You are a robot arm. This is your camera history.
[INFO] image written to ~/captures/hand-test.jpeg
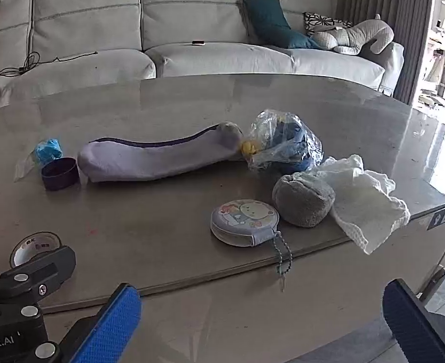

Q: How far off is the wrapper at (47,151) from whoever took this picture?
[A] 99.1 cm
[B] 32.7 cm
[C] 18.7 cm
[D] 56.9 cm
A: [B]
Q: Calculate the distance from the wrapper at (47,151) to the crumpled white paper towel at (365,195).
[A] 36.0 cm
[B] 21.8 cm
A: [A]
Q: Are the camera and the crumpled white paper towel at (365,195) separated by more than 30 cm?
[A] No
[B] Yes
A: [A]
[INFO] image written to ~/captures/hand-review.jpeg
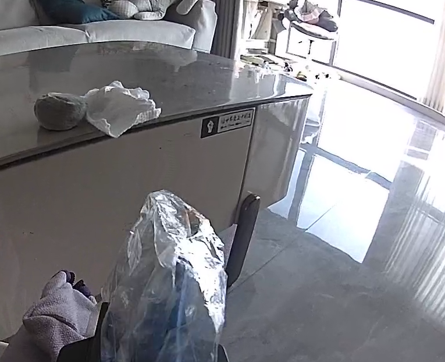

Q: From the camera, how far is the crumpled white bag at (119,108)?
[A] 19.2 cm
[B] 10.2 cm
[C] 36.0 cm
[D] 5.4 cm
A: [C]
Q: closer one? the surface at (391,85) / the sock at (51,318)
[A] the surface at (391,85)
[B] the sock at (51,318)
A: [B]
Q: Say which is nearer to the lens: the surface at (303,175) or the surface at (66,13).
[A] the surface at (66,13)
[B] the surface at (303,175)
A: [B]
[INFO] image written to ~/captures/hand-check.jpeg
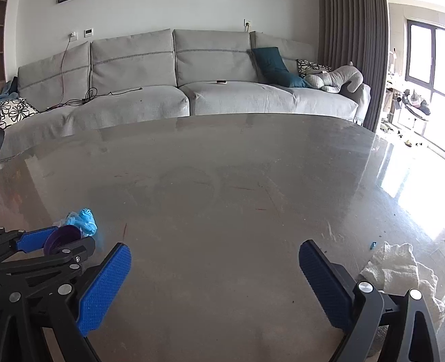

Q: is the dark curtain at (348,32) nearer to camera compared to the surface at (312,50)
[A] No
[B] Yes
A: [B]
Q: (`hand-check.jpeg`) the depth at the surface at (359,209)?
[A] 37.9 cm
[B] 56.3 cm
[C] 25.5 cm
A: [C]
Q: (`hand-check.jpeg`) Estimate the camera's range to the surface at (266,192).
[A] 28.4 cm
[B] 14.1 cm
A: [A]
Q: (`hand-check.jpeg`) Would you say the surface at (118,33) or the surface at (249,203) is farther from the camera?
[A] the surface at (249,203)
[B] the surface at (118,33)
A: [B]
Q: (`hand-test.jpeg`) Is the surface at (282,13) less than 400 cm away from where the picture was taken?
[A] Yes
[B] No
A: [A]
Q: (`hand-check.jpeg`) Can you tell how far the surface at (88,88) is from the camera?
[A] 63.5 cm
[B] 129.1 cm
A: [B]
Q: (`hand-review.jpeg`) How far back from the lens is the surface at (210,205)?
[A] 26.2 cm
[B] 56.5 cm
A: [B]
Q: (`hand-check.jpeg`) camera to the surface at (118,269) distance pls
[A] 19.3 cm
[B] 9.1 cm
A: [B]
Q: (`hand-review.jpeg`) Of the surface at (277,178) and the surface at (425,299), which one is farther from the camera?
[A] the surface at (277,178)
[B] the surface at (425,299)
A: [B]
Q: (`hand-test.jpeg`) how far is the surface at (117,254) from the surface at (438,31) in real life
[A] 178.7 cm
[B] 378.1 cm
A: [B]
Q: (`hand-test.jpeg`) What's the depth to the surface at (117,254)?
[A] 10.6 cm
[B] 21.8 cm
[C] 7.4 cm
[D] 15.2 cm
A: [B]
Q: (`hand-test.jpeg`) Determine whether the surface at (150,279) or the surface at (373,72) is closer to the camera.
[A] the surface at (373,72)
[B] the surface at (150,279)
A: [B]
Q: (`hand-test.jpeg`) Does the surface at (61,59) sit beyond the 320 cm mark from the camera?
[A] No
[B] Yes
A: [A]
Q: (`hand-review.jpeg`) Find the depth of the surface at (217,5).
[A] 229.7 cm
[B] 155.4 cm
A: [A]
